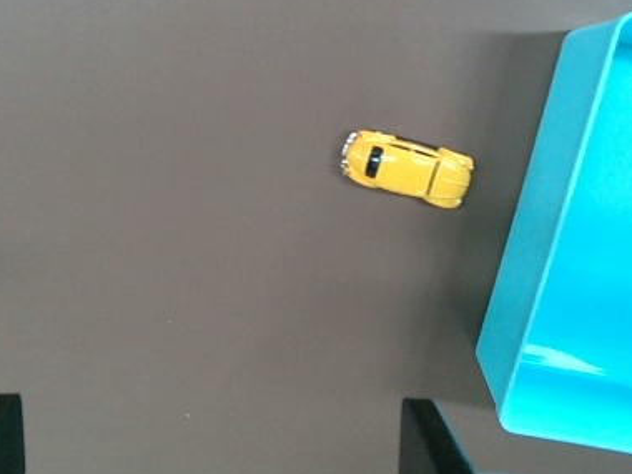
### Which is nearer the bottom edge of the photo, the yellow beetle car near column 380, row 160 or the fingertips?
the fingertips

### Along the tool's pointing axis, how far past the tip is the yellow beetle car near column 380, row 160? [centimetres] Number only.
35.3

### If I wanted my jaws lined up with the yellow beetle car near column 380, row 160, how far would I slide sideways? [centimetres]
10.9 right

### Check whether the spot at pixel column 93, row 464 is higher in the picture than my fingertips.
no

